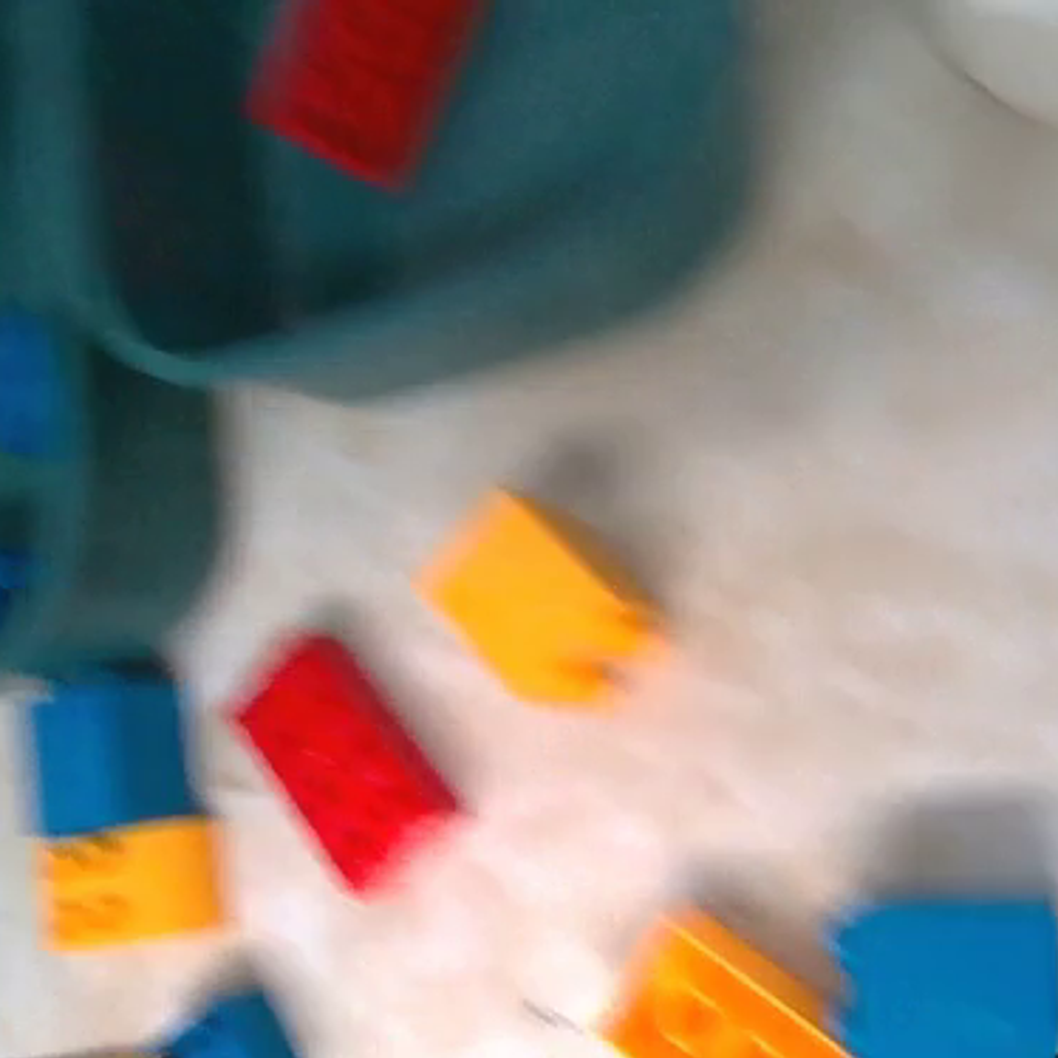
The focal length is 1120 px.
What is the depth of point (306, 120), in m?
0.274
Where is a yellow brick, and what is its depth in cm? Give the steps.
Pixel: (530, 592)
Edge pixels: (464, 529), (618, 683)
Size in pixels = √((618 - 464)² + (683 - 529)²) = 218 px
Actual size ≈ 5.0 cm
Depth = focal length × actual size / size in pixels = 1120 × 5.0 / 218 = 25.7 cm
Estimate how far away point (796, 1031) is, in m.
0.224
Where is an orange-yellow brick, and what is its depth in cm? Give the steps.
Pixel: (134, 884)
Edge pixels: (122, 826), (138, 941)
Size in pixels = √((138 - 122)² + (941 - 826)²) = 116 px
Actual size ≈ 3.2 cm
Depth = focal length × actual size / size in pixels = 1120 × 3.2 / 116 = 30.9 cm
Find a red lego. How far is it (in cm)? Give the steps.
Pixel: (321, 722)
Edge pixels: (289, 796), (397, 718)
Size in pixels = √((397 - 289)² + (796 - 718)²) = 133 px
Actual size ≈ 3.4 cm
Depth = focal length × actual size / size in pixels = 1120 × 3.4 / 133 = 28.6 cm
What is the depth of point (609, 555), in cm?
26.7
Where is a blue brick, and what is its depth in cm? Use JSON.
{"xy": [957, 983], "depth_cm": 20.4}
